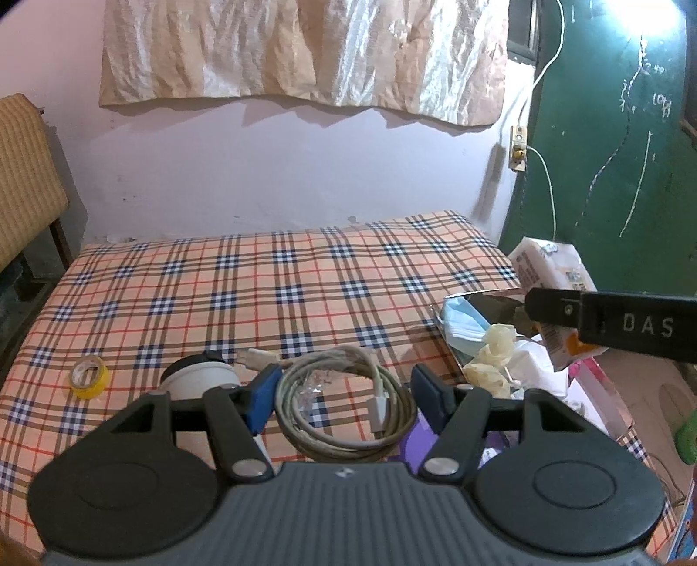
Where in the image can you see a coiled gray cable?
(344, 412)

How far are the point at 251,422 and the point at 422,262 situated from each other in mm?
512

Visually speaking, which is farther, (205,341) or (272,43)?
(272,43)

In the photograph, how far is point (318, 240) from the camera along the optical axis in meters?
0.60

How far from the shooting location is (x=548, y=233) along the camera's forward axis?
95.3 centimetres

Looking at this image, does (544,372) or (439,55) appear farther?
(439,55)

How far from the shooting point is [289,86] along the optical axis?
77.2 centimetres

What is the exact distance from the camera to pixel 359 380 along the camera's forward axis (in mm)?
370

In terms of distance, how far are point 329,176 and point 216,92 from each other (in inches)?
18.14

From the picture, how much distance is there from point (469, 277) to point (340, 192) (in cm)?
65.7

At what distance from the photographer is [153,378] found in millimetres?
338

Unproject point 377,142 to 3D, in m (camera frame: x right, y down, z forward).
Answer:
(0.089, -0.498, 0.965)

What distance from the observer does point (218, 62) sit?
701 mm

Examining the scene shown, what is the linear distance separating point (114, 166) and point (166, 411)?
3.778ft

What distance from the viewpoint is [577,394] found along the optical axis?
34.9 centimetres

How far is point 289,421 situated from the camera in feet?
0.40

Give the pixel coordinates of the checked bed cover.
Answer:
[262, 288]

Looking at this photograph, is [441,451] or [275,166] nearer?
[441,451]

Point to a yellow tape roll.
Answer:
(89, 377)

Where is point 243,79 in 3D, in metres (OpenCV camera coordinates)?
(-0.308, -0.634, 0.757)
